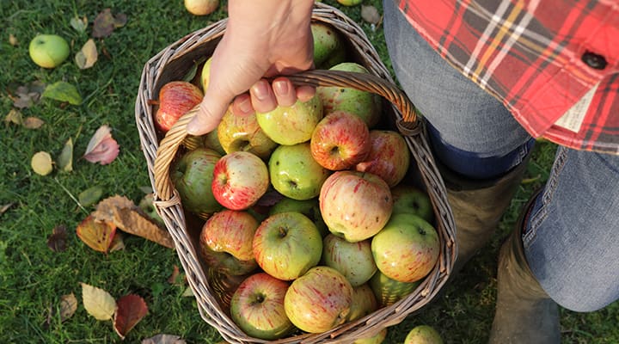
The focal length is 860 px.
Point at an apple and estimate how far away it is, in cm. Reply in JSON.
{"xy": [355, 205], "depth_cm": 91.5}
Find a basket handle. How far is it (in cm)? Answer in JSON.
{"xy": [297, 80], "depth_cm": 84.8}
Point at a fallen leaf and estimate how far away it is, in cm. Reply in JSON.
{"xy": [128, 313], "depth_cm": 114.3}
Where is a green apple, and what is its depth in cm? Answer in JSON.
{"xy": [406, 248], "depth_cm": 92.3}
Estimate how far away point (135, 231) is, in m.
1.19
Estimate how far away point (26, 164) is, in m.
1.28
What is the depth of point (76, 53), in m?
1.36
